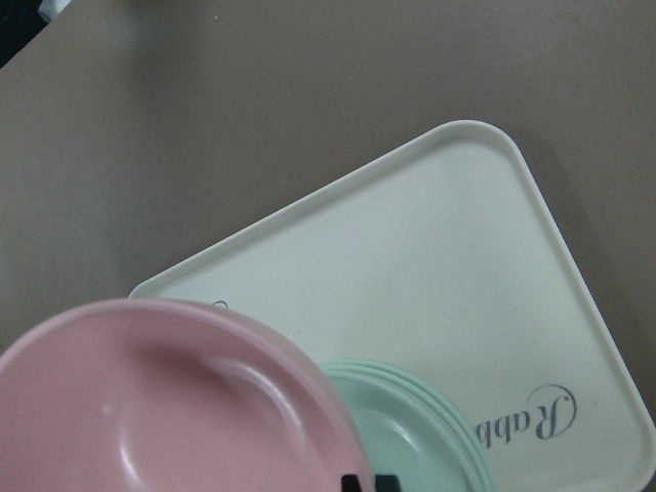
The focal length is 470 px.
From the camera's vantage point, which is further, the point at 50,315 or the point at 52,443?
the point at 50,315

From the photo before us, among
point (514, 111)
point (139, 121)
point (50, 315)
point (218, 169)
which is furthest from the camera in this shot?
point (50, 315)

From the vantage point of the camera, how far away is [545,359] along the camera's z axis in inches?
10.35

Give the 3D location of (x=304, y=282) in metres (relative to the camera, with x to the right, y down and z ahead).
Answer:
(-0.016, 0.025, 0.318)

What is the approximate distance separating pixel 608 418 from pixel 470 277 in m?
0.10

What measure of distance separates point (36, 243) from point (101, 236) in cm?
7.8

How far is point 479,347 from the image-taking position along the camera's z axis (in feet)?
0.91

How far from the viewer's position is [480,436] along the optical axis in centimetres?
27.4

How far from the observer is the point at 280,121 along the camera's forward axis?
327 millimetres

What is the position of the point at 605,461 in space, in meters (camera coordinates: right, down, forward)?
(0.147, 0.115, 0.251)

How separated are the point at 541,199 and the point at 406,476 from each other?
17.4cm

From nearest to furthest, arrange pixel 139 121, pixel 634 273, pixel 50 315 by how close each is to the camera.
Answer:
pixel 634 273, pixel 139 121, pixel 50 315

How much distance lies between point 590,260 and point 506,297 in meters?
0.05

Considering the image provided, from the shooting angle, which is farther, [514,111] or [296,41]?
[296,41]

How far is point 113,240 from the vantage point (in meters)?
0.38

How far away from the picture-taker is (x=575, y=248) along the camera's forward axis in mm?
259

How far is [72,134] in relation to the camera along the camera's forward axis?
1.313 feet

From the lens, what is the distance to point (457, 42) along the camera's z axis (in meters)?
0.28

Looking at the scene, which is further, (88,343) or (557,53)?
(557,53)

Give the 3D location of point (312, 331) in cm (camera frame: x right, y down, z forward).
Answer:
(-1.1, 5.8, 31.6)

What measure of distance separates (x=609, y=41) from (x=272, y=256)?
235 mm

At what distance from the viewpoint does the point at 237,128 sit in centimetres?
34.0

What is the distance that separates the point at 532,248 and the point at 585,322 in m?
0.05
